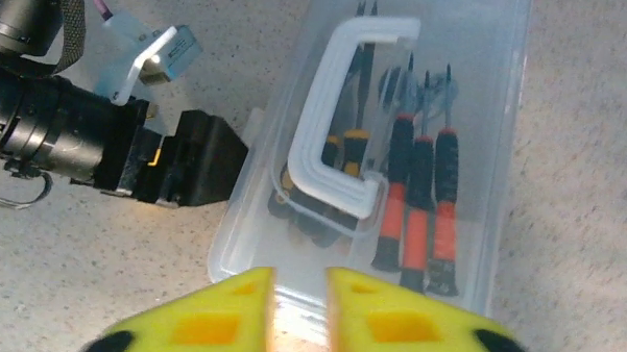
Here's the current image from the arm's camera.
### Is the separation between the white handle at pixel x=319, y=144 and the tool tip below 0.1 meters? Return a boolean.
false

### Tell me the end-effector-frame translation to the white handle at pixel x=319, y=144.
0.012 meters to the right; 0.036 meters down; 0.143 meters forward

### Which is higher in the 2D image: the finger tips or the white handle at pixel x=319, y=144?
the white handle at pixel x=319, y=144

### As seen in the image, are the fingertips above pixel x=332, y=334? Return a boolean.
true

